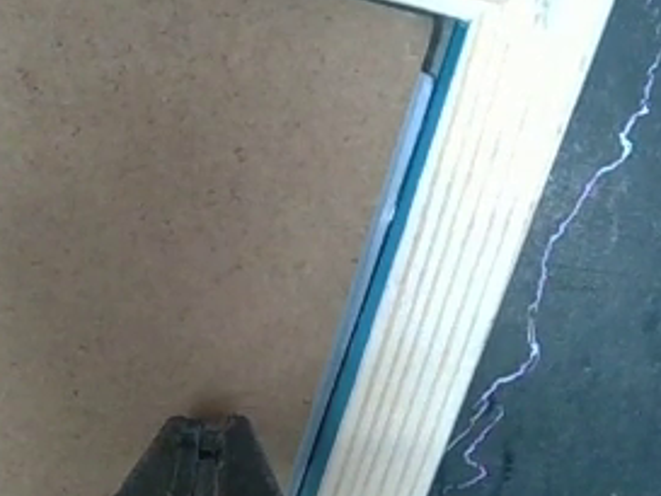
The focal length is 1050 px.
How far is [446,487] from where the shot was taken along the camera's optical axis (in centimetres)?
17.1

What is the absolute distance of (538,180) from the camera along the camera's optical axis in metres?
0.131

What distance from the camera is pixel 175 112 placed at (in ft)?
0.431

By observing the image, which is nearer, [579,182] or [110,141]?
[110,141]

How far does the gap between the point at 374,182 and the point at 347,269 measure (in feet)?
0.042

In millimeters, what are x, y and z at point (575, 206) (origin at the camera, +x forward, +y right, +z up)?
(154, 35, 6)

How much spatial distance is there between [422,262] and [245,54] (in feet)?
0.111

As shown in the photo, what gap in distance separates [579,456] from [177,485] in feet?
0.273

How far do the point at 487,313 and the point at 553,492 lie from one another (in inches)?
1.99

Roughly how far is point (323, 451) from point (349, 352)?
0.016 metres

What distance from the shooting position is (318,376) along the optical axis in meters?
0.147

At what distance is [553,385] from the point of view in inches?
6.51

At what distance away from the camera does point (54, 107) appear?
130mm

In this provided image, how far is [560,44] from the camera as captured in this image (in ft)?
0.407

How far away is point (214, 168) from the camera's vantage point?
0.134 meters

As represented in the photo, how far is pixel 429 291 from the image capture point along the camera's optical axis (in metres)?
0.136

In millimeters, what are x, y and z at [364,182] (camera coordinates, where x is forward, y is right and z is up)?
(136, 4, 8)

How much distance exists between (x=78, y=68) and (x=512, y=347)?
7.7 cm

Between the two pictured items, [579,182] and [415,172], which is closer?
[415,172]

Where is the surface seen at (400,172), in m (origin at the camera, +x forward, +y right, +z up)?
(0.135, 0.009, 0.009)
